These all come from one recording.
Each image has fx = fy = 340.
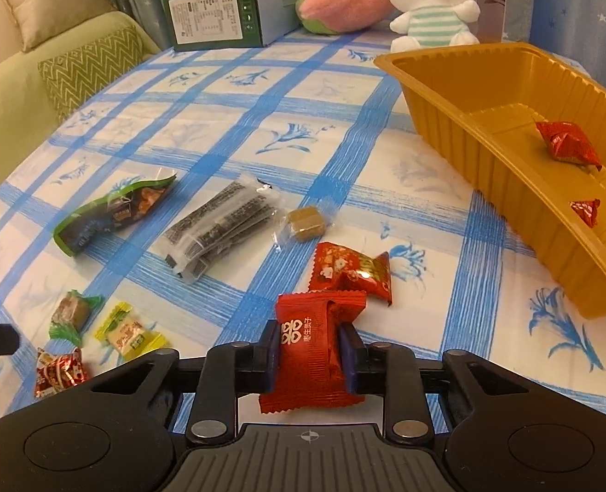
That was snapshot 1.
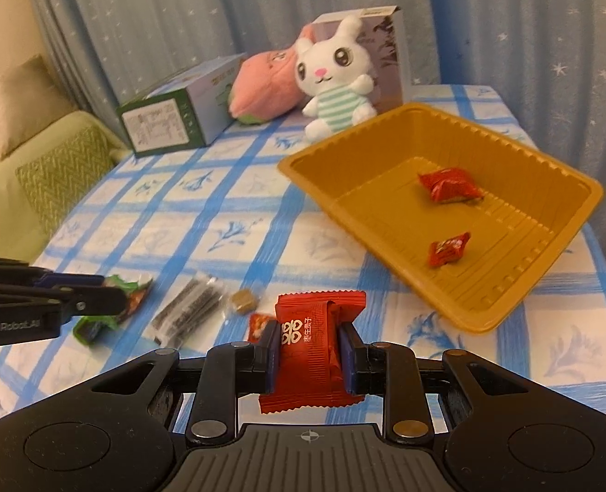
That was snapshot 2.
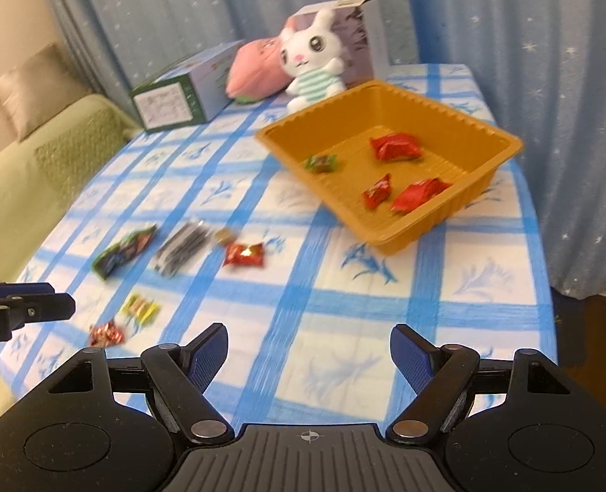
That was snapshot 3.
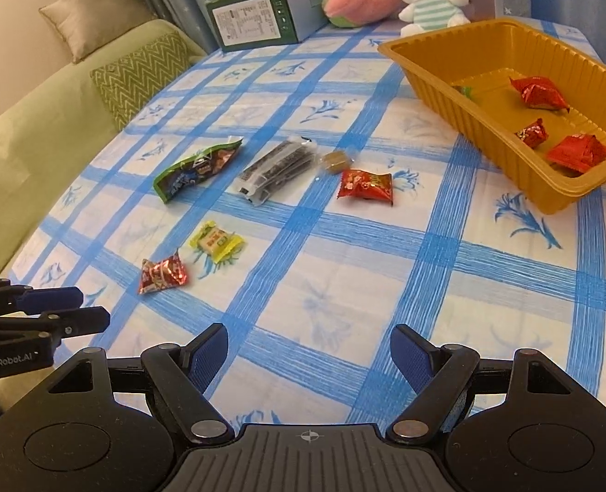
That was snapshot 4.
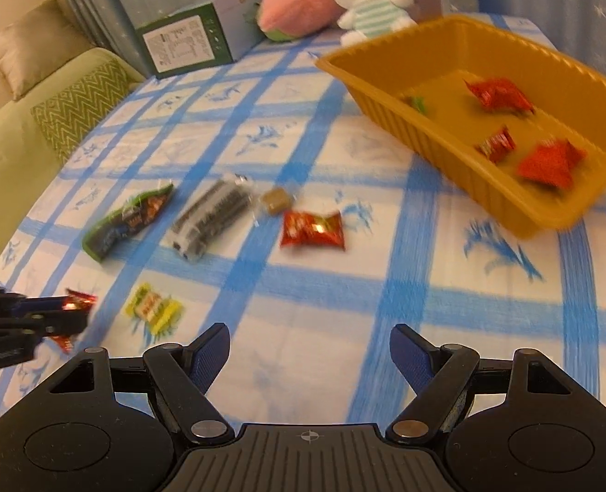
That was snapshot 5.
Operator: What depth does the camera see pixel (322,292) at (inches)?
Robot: 9.0 inches
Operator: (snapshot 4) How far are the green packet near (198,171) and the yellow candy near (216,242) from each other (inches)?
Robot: 4.4 inches
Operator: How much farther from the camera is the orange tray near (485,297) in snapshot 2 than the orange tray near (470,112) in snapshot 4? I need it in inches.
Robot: 1.4 inches
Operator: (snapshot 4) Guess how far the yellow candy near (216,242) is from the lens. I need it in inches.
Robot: 11.4 inches
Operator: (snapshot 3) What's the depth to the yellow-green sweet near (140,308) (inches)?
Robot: 14.2 inches
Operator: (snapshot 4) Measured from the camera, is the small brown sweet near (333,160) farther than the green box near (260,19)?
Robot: nope
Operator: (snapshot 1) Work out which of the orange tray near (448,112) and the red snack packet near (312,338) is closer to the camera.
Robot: the red snack packet
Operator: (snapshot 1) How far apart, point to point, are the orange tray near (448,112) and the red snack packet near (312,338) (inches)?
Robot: 6.2 inches
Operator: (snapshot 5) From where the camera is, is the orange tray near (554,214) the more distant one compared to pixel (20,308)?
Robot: nope
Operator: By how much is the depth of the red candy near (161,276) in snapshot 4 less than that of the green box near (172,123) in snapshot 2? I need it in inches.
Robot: 12.5 inches
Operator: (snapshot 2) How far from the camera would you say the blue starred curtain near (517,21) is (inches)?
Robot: 18.6 inches
